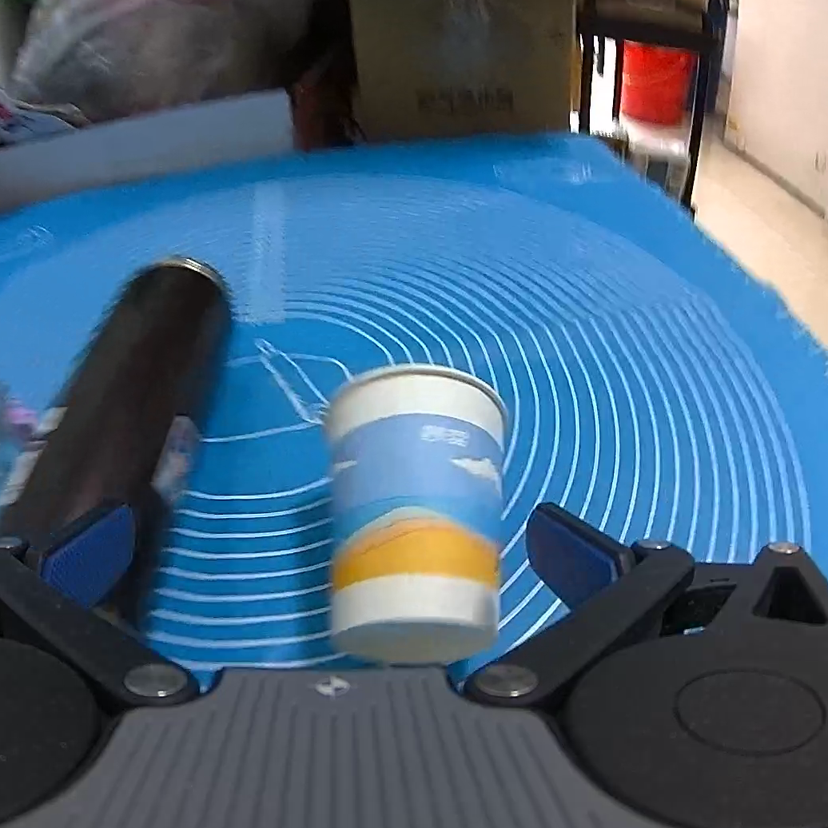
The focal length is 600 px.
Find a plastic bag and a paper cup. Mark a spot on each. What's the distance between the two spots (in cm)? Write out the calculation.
Plastic bag: at (187, 2), depth ≈ 53.9 cm
Paper cup: at (418, 435), depth ≈ 19.0 cm
Offset in the image plane ≈ 44.8 cm
Depth offset = 53.9 - 19.0 = 34.9 cm
Straight-line distance = √(offset in the image plane² + depth offset²) = √(44.8² + 34.9²) = 56.8 cm
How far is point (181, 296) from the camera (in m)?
0.278
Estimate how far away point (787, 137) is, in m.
1.484
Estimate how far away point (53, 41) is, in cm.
56.3
